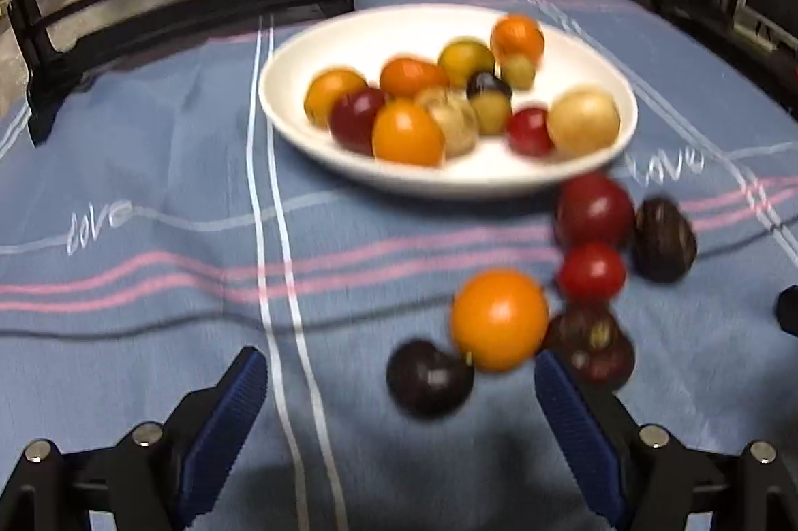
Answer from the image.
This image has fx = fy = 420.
Operator: Check which of the cloth @ (x=127, y=284) and the black stand @ (x=175, y=5) is farther from the camera.
A: the black stand
B: the cloth
Robot: A
Operator: Width of the dark plum @ (x=428, y=378) please.
A: 2 cm
B: 1 cm
C: 3 cm
Robot: C
Operator: What's the camera depth reading for the dark plum @ (x=428, y=378)?
A: 8 cm
B: 14 cm
Robot: B
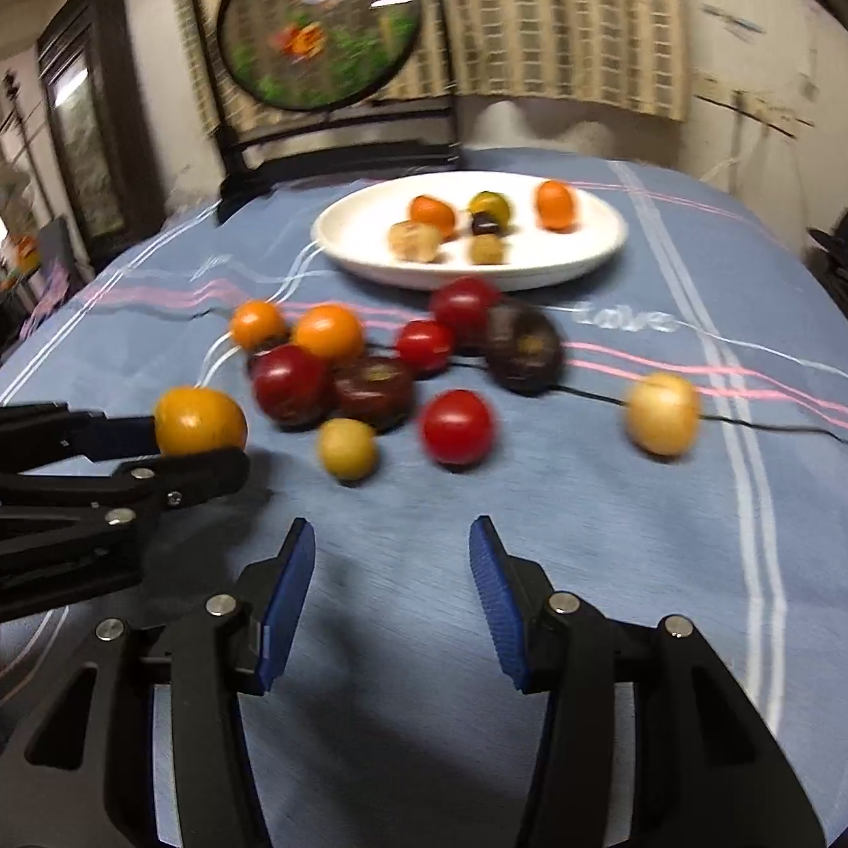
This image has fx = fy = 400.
Operator: Width of the red tomato @ (x=458, y=428) please.
A: 2 cm
B: 3 cm
Robot: B
Operator: What's the camera depth reading for the small yellow fruit @ (x=348, y=449)?
A: 10 cm
B: 16 cm
C: 4 cm
D: 6 cm
Robot: B
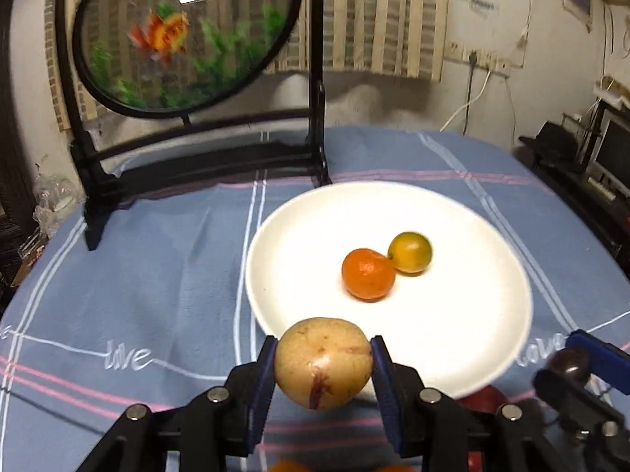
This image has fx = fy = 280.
Operator: Width of the yellow-green citrus @ (x=410, y=251) please.
A: 8 cm
B: 4 cm
Robot: B
Operator: What's the camera depth reading for the small orange mandarin @ (x=367, y=274)?
A: 21 cm
B: 15 cm
Robot: A
